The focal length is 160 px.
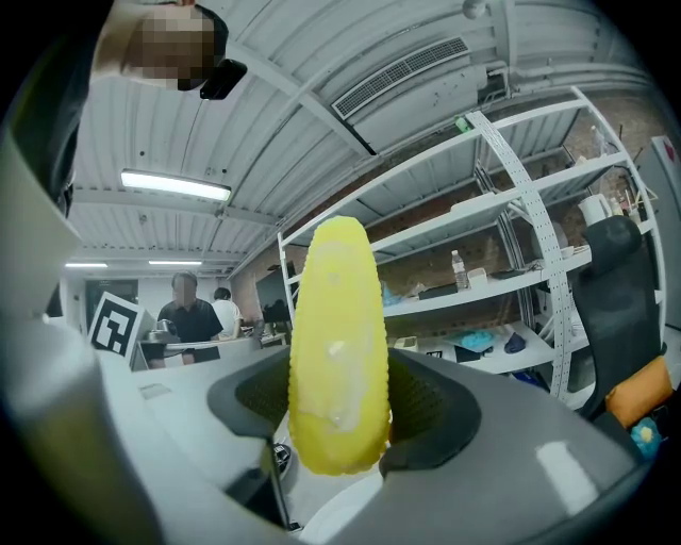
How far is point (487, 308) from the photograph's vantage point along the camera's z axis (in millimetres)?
1002

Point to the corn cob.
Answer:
(338, 352)

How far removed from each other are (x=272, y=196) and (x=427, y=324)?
259.2 cm

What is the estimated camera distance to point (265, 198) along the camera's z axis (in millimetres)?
2185

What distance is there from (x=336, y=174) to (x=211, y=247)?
3.27 m

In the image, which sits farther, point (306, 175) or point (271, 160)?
point (306, 175)

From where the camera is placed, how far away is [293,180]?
198.7 cm

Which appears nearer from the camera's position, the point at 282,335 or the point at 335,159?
the point at 335,159

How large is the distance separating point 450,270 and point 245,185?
2.56 meters

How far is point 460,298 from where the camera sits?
0.68m

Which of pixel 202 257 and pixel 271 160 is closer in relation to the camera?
pixel 271 160

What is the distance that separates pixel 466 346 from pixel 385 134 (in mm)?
1781

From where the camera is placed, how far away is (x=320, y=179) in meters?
2.10

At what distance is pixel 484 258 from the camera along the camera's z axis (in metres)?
1.02

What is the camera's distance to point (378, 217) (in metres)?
1.51

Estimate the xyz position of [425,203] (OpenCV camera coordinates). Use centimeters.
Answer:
(74.3, -59.8, 129.2)

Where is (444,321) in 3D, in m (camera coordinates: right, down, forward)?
(0.882, 0.453, 1.220)

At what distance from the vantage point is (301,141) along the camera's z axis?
1422 millimetres
